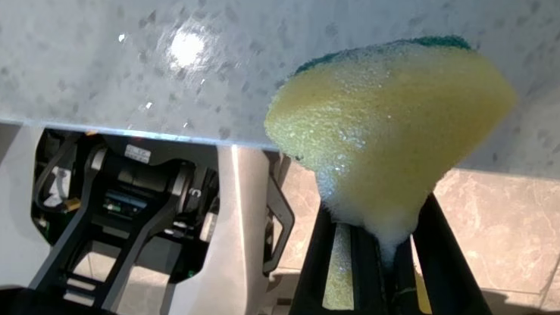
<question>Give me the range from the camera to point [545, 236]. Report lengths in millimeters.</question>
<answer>1137mm</answer>
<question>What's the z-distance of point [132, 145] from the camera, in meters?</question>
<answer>0.885m</answer>
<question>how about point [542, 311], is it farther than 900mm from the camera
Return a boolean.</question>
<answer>true</answer>
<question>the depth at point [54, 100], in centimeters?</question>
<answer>15.7cm</answer>
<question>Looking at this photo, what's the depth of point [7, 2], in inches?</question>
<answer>5.7in</answer>
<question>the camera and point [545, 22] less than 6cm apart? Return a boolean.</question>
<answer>false</answer>
